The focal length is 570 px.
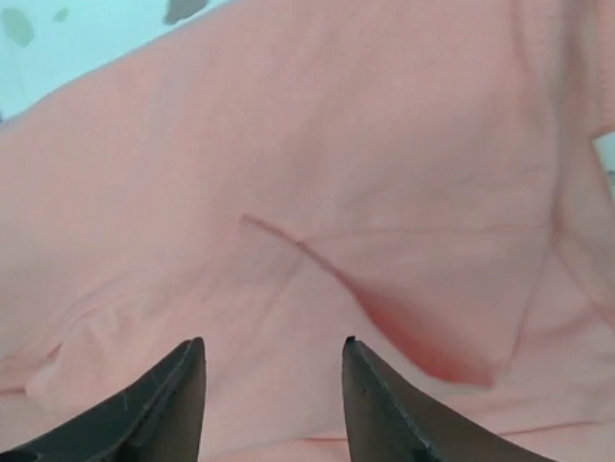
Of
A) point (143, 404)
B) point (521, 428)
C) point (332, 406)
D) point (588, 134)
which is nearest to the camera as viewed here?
point (143, 404)

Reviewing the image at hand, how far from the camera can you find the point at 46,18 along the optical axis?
23.9cm

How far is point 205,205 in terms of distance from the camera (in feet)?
0.74

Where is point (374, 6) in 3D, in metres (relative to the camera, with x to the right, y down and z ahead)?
(0.022, -0.075, 0.200)

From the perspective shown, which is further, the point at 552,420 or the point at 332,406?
the point at 332,406

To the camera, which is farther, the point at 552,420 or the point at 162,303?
the point at 162,303

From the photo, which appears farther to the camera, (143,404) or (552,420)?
(552,420)

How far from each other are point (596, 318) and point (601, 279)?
1.4 centimetres

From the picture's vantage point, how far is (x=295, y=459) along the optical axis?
0.803 ft

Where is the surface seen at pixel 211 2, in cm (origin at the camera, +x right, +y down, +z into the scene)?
(-3.6, -8.5, 21.8)

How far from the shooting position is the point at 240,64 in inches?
8.46

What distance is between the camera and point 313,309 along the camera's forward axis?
8.89 inches

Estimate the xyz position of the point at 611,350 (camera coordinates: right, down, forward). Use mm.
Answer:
(105, 41, 198)

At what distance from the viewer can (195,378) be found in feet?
0.42

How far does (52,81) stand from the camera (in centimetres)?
24.5

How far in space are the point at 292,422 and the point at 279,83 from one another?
0.14 metres

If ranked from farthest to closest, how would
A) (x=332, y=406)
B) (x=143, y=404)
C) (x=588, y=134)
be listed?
(x=332, y=406) > (x=588, y=134) > (x=143, y=404)

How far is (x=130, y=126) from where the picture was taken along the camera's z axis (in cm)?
23.4

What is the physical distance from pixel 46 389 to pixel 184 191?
11.6 cm

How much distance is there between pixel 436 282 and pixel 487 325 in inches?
0.95

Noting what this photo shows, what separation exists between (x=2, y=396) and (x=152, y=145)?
0.556 ft

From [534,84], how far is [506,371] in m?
0.10

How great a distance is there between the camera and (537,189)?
194mm
